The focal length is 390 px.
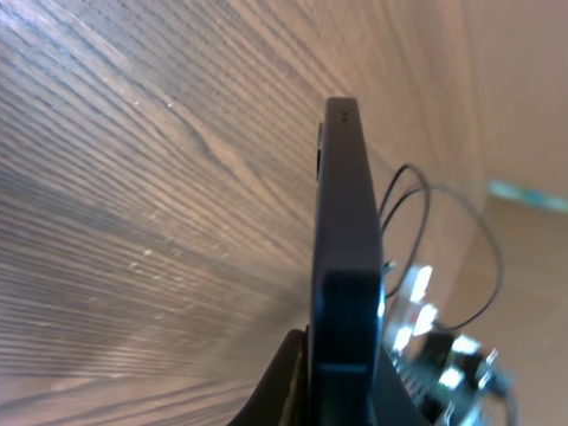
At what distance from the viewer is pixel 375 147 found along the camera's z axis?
421mm

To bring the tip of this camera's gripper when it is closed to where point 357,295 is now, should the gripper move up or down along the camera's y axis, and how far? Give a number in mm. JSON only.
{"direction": "up", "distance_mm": 22}

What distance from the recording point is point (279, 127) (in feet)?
0.97

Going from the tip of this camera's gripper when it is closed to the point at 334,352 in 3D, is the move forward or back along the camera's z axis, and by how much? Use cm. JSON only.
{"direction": "back", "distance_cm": 3.6}

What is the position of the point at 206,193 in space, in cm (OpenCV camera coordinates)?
(-5.1, -1.3, 26.2)

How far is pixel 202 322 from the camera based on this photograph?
295mm

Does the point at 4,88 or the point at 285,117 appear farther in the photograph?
the point at 285,117

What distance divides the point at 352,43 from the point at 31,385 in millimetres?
331

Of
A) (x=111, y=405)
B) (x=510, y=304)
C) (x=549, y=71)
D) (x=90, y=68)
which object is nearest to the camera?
(x=90, y=68)

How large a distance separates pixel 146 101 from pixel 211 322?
0.17 m

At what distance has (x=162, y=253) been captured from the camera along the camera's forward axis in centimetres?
25.0

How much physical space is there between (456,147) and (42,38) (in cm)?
62.0

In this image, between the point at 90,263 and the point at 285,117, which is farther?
the point at 285,117

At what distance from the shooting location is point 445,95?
1.754ft

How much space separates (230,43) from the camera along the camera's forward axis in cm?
24.1

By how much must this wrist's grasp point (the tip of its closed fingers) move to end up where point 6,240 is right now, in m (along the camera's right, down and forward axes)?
(-0.132, -0.022, 0.089)

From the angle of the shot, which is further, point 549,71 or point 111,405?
point 549,71

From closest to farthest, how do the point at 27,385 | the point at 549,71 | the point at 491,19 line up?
the point at 27,385, the point at 491,19, the point at 549,71

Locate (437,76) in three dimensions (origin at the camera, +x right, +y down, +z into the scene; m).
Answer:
(0.204, -0.181, 0.494)

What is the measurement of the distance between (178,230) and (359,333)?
211mm

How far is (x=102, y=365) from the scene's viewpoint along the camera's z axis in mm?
240

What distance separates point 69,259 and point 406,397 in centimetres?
19.5

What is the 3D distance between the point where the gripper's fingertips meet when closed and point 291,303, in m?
0.29

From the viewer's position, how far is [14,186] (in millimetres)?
180

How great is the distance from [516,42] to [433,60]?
17.0 centimetres

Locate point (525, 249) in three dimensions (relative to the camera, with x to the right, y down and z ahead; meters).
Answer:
(0.626, 0.093, 0.939)

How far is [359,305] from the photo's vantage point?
5.6 centimetres
